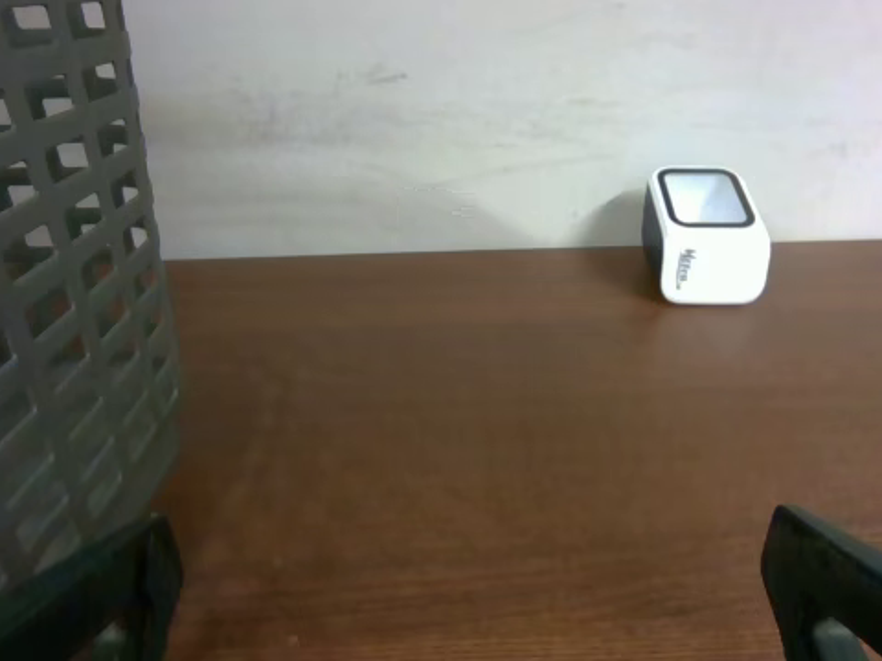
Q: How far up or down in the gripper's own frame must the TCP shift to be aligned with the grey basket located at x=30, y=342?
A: 2.5 centimetres down.
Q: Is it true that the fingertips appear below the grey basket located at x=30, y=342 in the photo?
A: Yes.
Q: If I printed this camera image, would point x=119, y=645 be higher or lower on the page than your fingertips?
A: Lower.
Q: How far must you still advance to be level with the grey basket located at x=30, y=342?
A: 11.8 centimetres.
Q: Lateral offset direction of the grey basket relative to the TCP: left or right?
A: Left.
